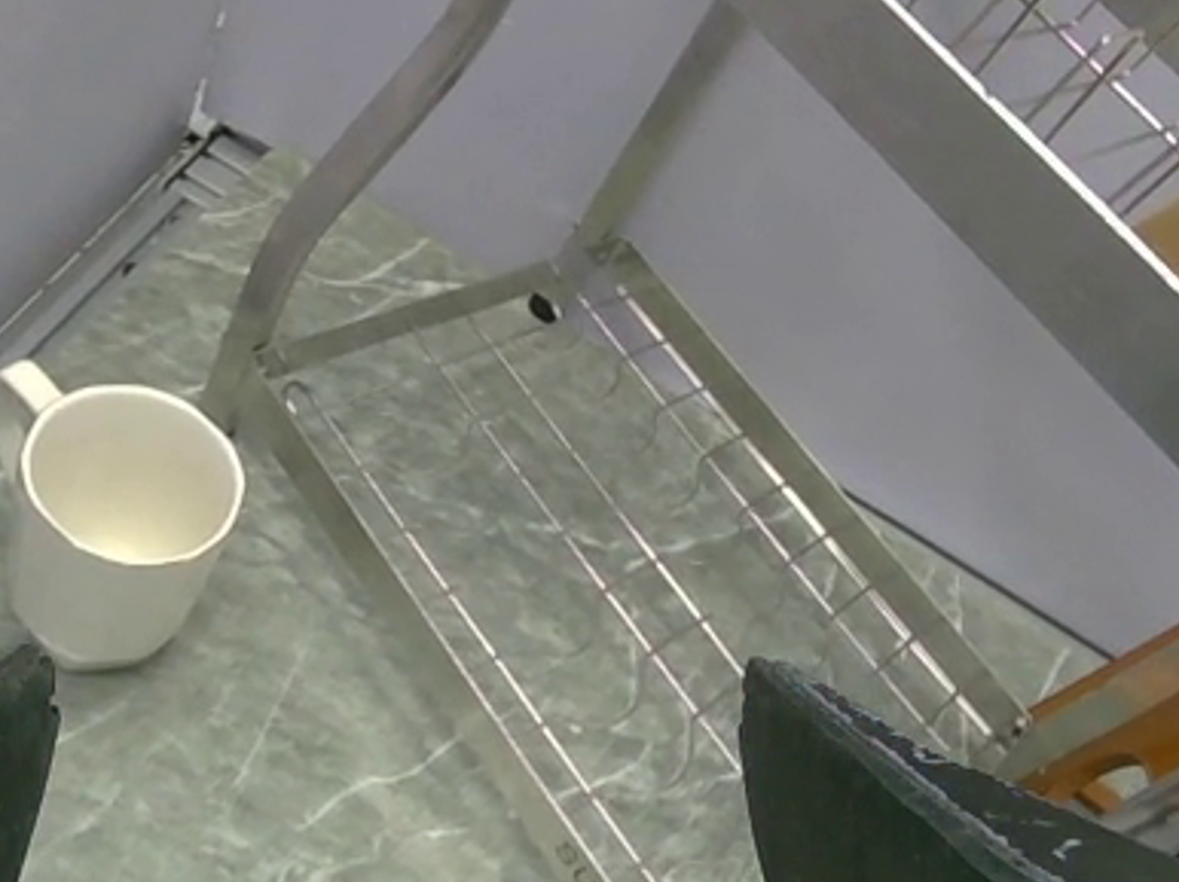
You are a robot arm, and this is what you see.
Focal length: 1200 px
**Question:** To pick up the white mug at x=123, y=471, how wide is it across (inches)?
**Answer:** 3.3 in.

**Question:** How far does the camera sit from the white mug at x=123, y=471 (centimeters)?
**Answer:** 49.0 cm.

